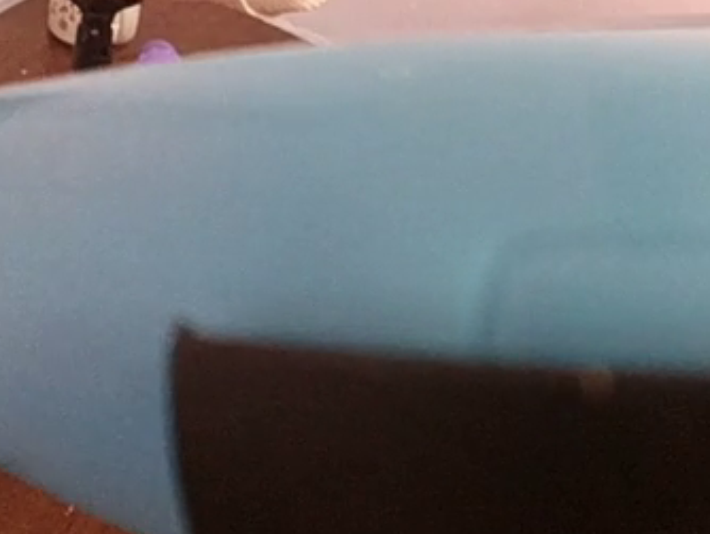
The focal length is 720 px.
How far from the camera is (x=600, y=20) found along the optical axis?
0.723 m

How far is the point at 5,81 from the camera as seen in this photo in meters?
0.592

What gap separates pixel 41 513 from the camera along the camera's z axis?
0.360 m

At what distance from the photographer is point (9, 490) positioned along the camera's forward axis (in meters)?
0.363

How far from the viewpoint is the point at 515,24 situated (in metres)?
0.764

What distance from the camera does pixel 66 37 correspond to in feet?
2.122

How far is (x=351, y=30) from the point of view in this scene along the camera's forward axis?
33.20 inches

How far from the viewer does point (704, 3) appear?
0.667 meters
